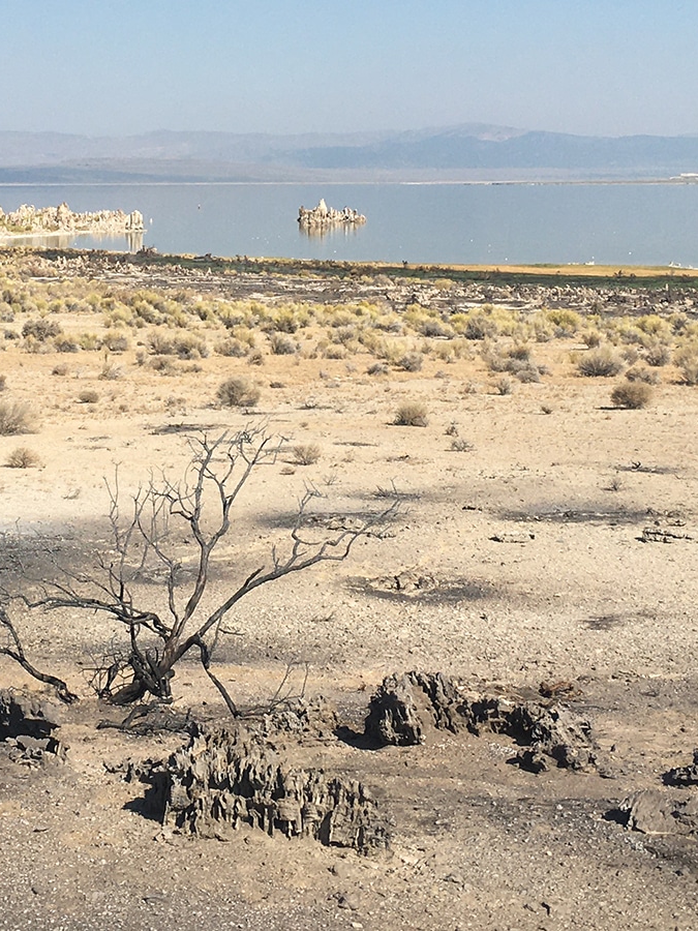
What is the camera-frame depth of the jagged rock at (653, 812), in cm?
666.0
